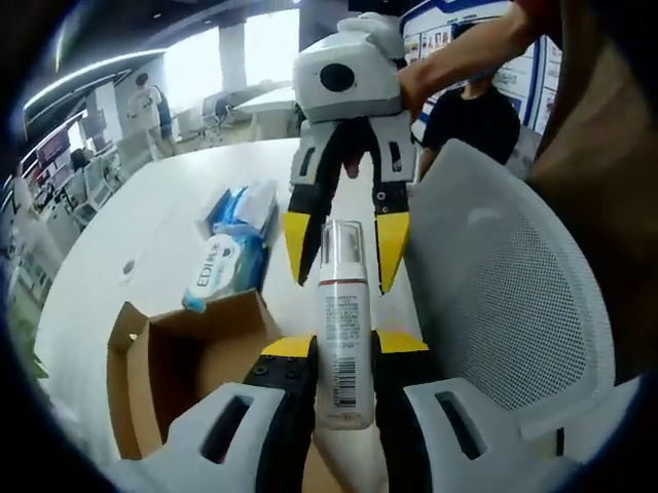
What depth does the camera see the white desk at pixel (154, 221) at?
[1] 43.8 centimeters
[2] 8.5 centimeters
[3] 25.4 centimeters
[4] 14.7 centimeters
=> [1]
Which object lies further away from the lens, the surface at (480, 190) or the surface at (221, 108)?
[1] the surface at (221, 108)
[2] the surface at (480, 190)
=> [1]
Which is farther away in this picture, the surface at (225, 120) or the blue wipes pack at pixel (226, 269)?
[1] the blue wipes pack at pixel (226, 269)
[2] the surface at (225, 120)
=> [2]
